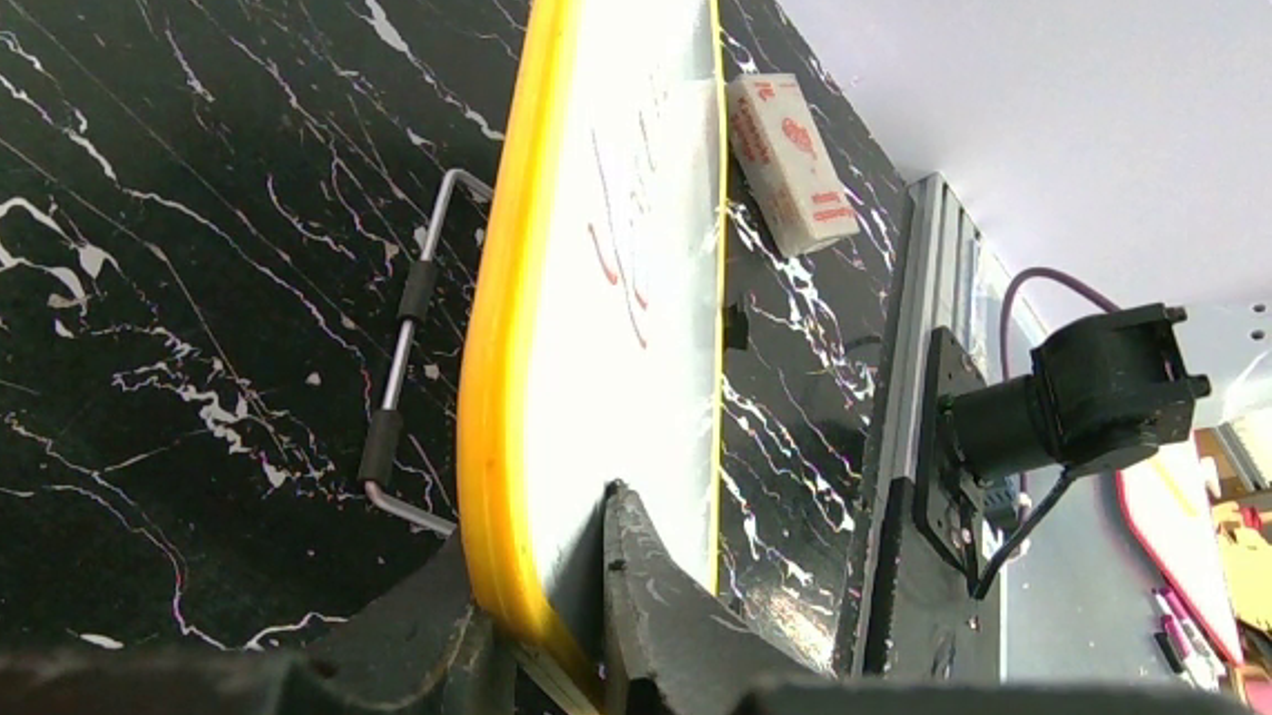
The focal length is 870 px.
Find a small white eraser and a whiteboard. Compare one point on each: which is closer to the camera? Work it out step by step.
Small white eraser: pixel (778, 148), depth ≈ 52.8 cm
Whiteboard: pixel (591, 386), depth ≈ 13.0 cm
Compare the depths: 13.0 < 52.8
Closer to the camera: whiteboard
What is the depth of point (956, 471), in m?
0.577
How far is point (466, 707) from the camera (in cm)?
7.7
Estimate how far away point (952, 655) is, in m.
0.513
